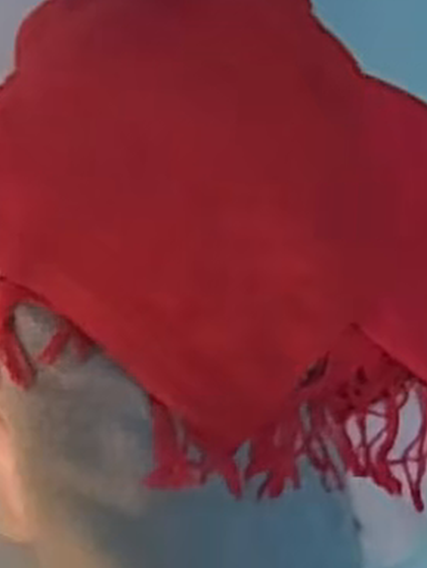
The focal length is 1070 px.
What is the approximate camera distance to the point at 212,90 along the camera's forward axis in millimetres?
621

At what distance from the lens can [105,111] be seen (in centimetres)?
61.2

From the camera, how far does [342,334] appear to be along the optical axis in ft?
2.041

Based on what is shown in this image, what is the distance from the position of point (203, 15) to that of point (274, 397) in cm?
22.8

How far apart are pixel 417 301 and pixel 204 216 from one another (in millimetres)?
140

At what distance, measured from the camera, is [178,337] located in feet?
1.972

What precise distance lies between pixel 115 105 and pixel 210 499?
8.99 inches

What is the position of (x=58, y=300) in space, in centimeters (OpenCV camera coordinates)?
(-8.8, 1.0, 61.0)

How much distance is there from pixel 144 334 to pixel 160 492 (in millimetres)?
89

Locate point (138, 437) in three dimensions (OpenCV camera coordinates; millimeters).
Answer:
(-42, 86, 593)

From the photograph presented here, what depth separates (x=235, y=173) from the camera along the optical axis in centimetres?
60.9

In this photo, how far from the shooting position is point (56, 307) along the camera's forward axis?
61.1cm

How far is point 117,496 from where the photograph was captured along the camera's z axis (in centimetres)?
58.4

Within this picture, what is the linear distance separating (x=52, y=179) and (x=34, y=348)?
0.320ft

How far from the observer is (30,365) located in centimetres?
61.7

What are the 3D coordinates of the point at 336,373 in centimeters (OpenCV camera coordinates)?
(7.2, 5.3, 62.6)

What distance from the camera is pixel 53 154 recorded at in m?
0.607

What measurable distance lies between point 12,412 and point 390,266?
23.7 cm
